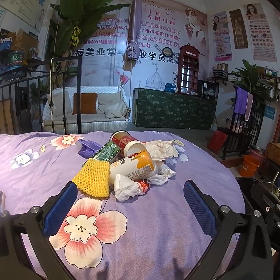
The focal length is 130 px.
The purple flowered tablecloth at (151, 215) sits 23.1 cm from the camera.
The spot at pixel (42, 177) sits 29.2 cm from the camera.
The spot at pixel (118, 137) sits 42.8 cm from the camera.
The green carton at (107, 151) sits 34.9 cm from the camera.
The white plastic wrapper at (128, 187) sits 27.2 cm from the camera.
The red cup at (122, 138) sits 40.8 cm from the camera.
